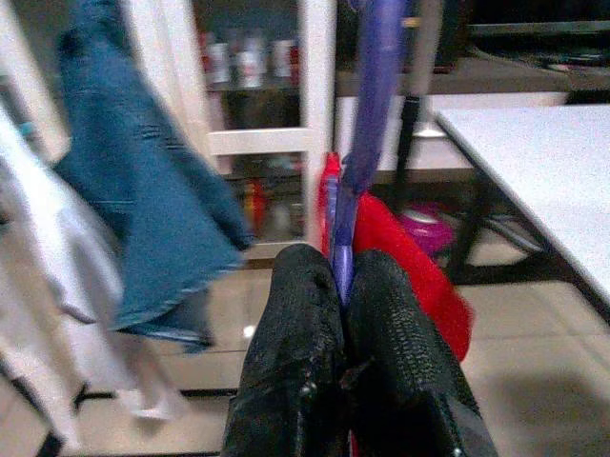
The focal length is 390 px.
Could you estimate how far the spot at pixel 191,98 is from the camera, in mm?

921 mm

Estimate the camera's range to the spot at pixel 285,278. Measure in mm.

77 mm

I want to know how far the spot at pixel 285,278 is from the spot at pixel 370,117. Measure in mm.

35 mm

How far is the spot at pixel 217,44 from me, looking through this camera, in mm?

875 mm

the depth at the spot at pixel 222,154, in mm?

998 mm

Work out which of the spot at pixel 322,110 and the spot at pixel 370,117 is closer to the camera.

the spot at pixel 370,117

